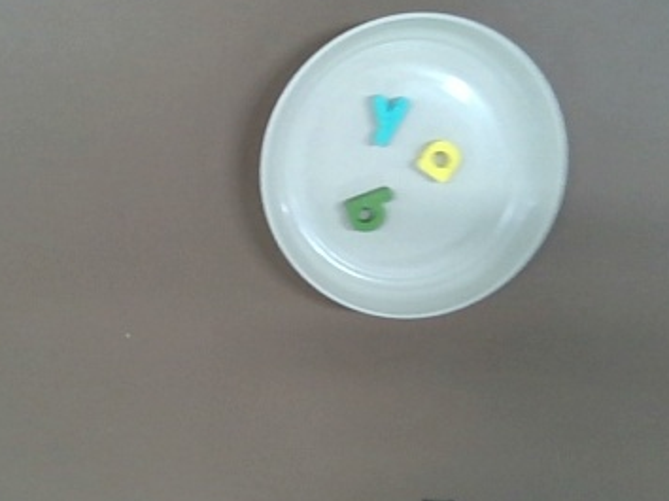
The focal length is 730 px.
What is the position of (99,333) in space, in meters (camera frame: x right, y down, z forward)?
(-0.167, 0.059, 0.503)

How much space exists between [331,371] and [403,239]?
110 millimetres

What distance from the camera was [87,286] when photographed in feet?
1.620

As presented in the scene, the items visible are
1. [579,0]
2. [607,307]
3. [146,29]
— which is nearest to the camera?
[146,29]

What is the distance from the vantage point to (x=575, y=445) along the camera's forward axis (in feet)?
1.878

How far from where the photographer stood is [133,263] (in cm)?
49.4

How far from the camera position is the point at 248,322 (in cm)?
51.6

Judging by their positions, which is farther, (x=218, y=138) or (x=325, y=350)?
(x=325, y=350)

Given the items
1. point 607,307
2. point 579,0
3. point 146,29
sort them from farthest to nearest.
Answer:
point 607,307 > point 579,0 > point 146,29

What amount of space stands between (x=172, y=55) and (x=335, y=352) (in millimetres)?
234

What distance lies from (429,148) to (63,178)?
0.801ft

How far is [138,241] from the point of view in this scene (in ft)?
1.609

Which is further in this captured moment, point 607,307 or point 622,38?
point 607,307

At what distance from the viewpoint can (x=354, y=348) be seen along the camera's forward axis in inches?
20.90

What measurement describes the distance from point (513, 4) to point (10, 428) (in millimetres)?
456

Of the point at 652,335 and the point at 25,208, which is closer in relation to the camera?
the point at 25,208

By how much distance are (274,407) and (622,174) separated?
294 mm

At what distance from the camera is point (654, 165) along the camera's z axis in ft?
1.722

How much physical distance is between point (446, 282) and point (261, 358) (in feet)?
0.462

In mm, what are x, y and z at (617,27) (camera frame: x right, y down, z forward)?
(184, -146, 498)

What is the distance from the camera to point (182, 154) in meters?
0.480

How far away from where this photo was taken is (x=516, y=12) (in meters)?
0.486

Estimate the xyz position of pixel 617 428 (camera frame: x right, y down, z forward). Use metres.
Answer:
(0.211, 0.134, 0.573)
